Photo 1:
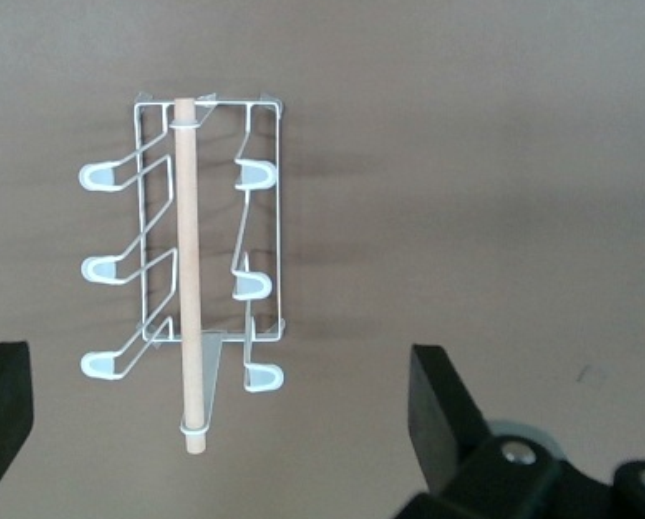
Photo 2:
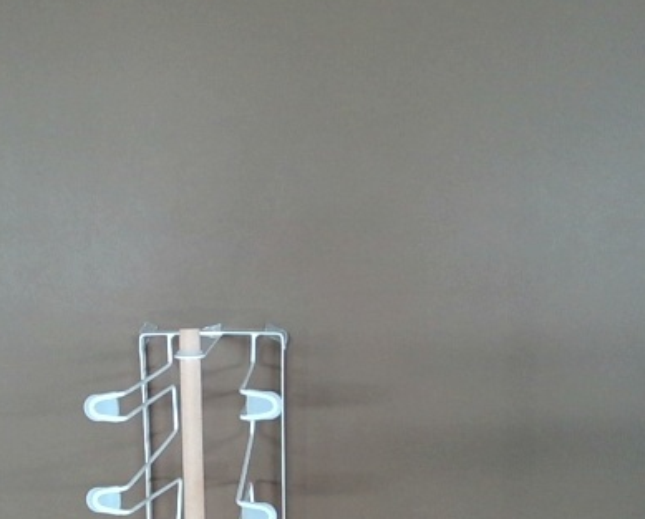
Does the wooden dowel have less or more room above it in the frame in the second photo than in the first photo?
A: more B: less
A: more
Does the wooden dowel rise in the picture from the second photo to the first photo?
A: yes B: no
A: yes
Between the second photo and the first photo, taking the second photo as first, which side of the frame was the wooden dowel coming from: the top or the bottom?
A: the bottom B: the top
A: the bottom
